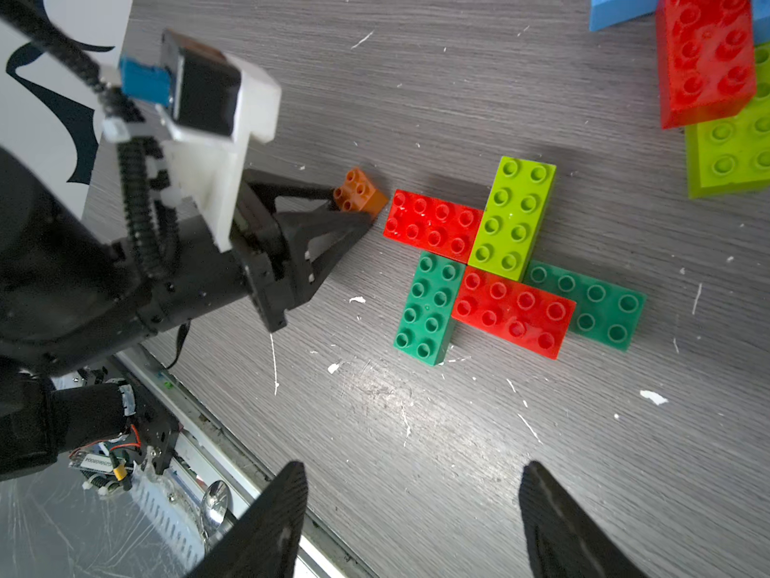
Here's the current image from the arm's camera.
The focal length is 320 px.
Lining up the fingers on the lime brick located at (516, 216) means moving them 5.5 cm right and 4.1 cm up.
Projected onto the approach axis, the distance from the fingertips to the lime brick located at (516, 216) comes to 12.2 cm.
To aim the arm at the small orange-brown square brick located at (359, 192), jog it 4.9 cm left and 3.9 cm up.
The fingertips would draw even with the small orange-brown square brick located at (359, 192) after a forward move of 19.6 cm.
